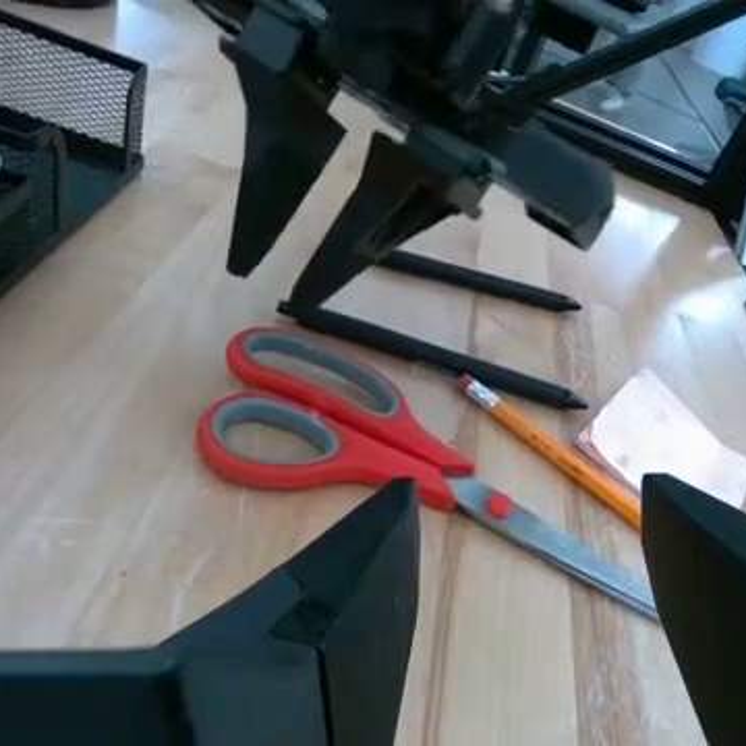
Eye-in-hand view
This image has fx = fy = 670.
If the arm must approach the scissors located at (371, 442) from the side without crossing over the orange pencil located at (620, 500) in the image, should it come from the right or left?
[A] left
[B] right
A
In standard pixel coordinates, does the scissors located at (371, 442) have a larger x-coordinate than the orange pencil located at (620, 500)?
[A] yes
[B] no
B
